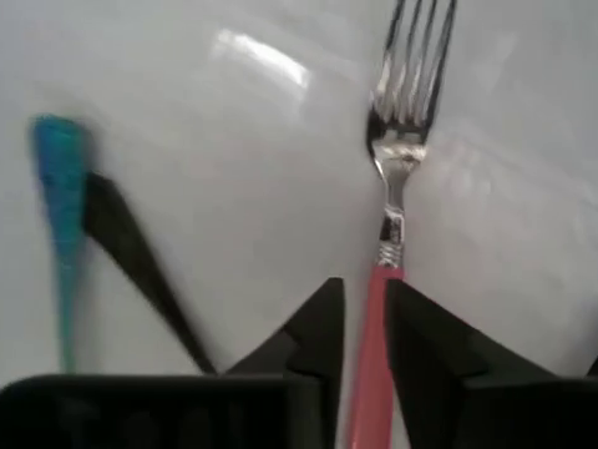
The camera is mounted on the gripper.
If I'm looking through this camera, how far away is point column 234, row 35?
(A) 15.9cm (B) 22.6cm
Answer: A
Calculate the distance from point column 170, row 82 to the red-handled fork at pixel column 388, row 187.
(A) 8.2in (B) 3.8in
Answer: B
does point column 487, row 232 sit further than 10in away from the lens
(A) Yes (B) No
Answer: B
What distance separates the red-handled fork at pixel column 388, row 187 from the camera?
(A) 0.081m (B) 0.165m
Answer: B
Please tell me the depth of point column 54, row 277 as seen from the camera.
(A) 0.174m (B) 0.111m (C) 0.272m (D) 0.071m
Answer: A
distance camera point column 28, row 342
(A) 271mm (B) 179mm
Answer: B
